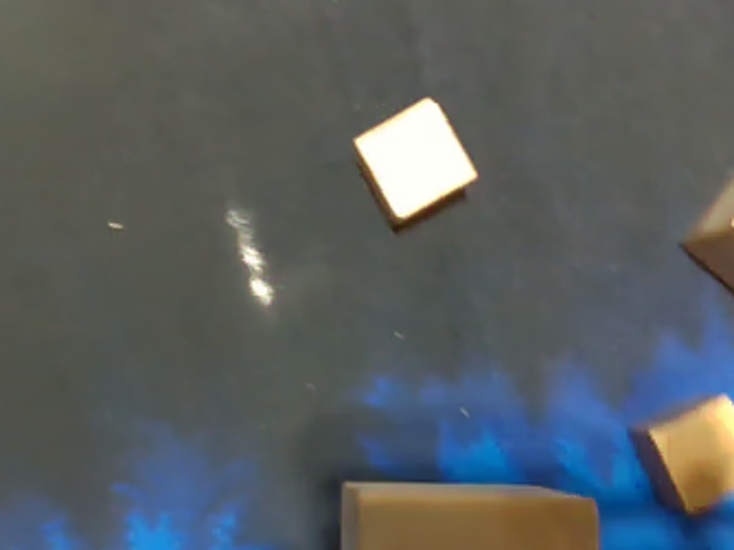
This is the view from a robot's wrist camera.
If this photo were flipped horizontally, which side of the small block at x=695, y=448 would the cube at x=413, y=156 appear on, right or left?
right
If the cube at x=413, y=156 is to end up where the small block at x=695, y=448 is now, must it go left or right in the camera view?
right
